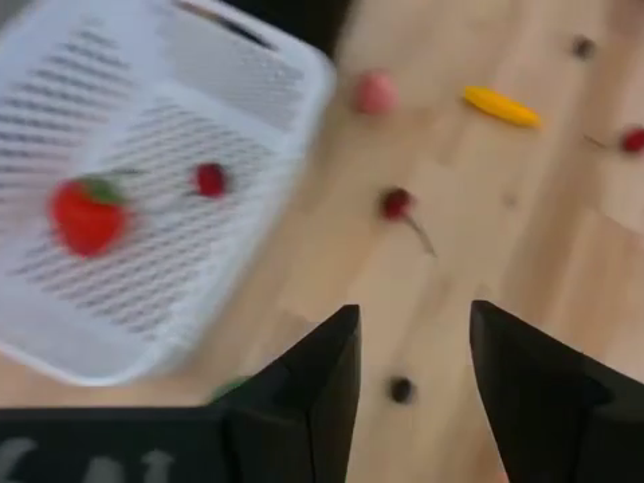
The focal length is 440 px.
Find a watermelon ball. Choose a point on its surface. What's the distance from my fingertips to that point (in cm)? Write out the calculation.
Where the fingertips would meet: pixel (413, 321), depth ≈ 11.0 cm
Watermelon ball: pixel (376, 98), depth ≈ 31.9 cm
Ahead = object depth − fingertip depth = 31.9 − 11.0 = 20.9 cm
Right of the fingertips ≈ -0.8 cm
Down from the fingertips ≈ -12.7 cm
Straight-line distance = √(ahead² + right² + down²) = √(20.9² + (-0.8)² + (-12.7)²) = 24.5 cm
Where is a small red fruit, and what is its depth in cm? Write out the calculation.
Location: (87, 203)
Edges: (79, 178), (100, 253)
Span in the image = √((100 − 79)² + (253 − 178)²) = 78 px
Real span ≈ 4.4 cm
Distance from the camera = focal length × real span ÷ span in the image = 440 × 4.4 ÷ 78 = 24.8 cm
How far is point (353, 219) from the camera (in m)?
0.300
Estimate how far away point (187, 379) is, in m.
0.250
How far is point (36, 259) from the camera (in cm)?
25.5
